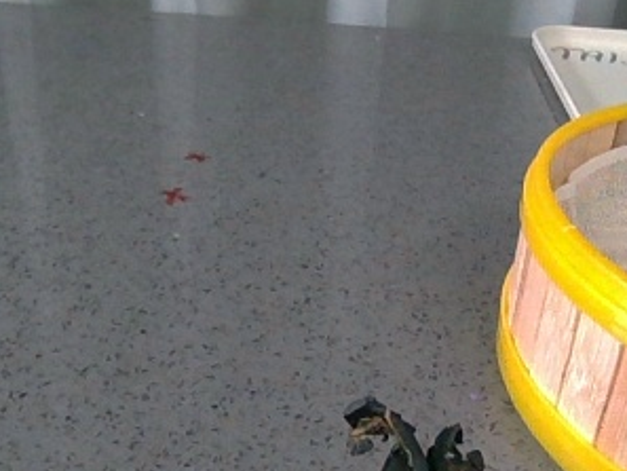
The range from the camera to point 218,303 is 33.0 cm.
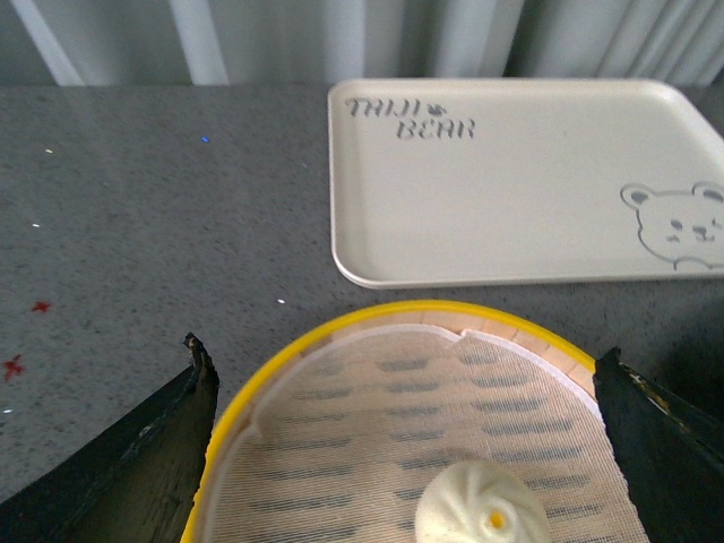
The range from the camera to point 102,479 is 6.4 cm.
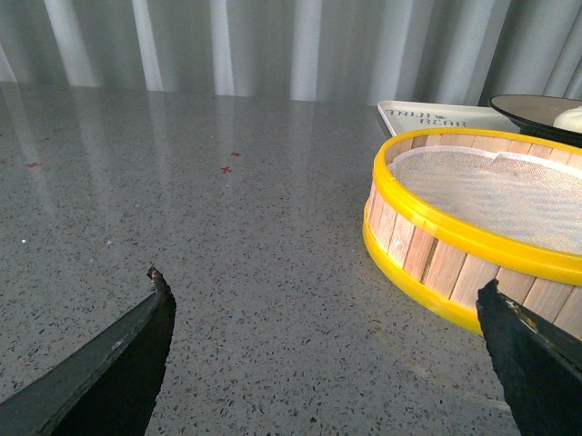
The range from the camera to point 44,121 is 54.0 cm.
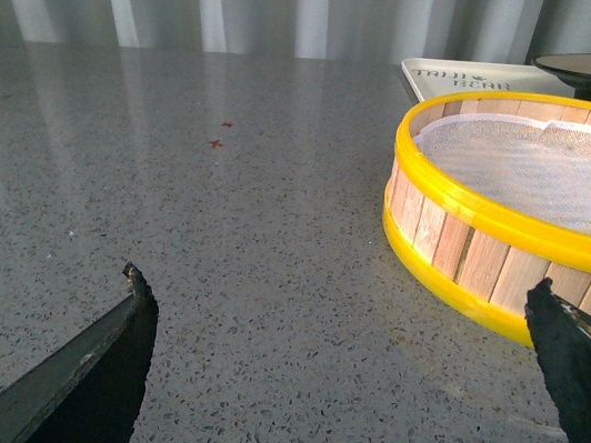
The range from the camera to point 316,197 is 34.0 cm.
